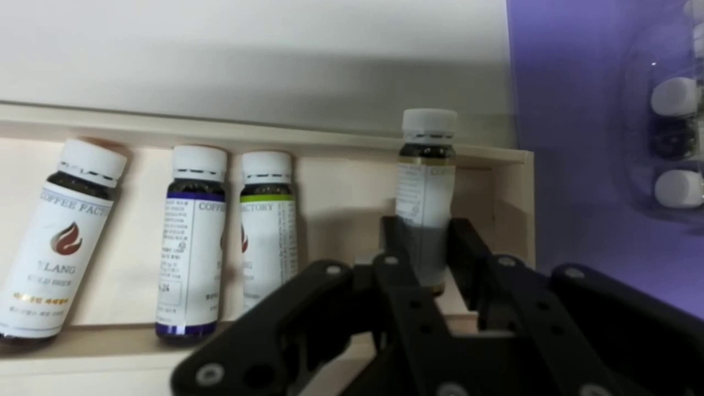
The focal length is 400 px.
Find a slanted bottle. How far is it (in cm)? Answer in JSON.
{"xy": [58, 236], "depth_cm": 15.5}
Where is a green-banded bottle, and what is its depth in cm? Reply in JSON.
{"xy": [268, 236], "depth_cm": 17.2}
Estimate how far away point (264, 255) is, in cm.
17.1
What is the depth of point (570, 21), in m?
0.239
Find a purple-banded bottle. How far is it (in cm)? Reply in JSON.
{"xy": [190, 247], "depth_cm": 16.5}
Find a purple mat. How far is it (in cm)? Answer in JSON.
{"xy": [567, 247], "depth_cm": 23.1}
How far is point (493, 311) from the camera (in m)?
0.118
